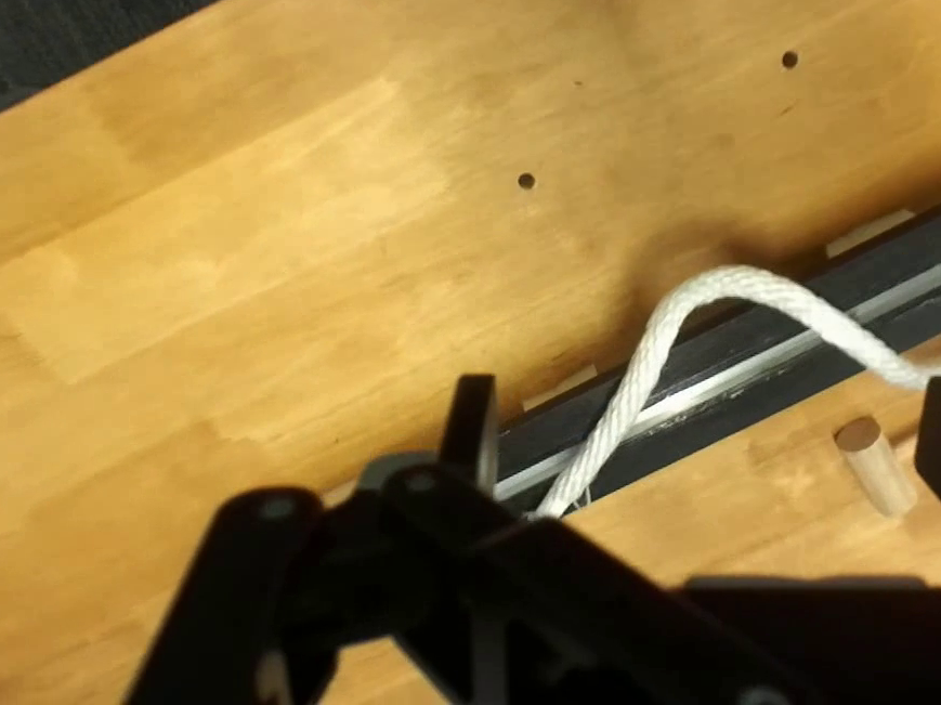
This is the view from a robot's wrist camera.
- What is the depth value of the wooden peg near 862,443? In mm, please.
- 507mm.
